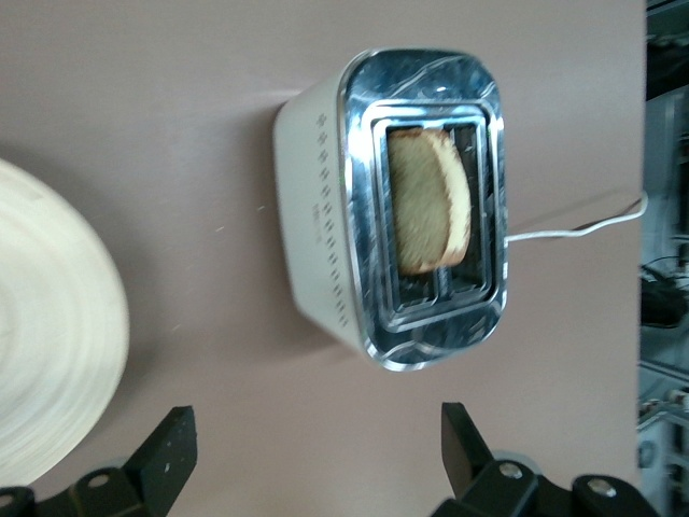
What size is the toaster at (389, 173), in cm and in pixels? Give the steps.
Real span ≈ 23.8 cm
Endpoints: (385, 50), (397, 370)
Span in the image = sqrt((397 - 385)^2 + (370 - 50)^2) = 320 px
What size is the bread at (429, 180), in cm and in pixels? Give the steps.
Real span ≈ 9.8 cm
Endpoints: (425, 129), (437, 267)
Span in the image = sqrt((437 - 425)^2 + (267 - 129)^2) = 139 px
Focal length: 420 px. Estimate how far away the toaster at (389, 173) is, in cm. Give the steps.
Distance = focal length * real span / span in the image = 420 * 23.8 / 320 = 31.2 cm
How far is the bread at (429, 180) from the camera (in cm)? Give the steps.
Distance = focal length * real span / span in the image = 420 * 9.8 / 139 = 29.6 cm
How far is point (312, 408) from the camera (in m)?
0.501
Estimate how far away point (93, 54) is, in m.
0.362
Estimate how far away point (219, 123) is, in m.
0.415
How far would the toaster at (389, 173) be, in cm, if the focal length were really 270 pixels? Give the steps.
Distance = focal length * real span / span in the image = 270 * 23.8 / 320 = 20.1 cm
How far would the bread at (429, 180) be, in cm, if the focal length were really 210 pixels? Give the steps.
Distance = focal length * real span / span in the image = 210 * 9.8 / 139 = 14.8 cm
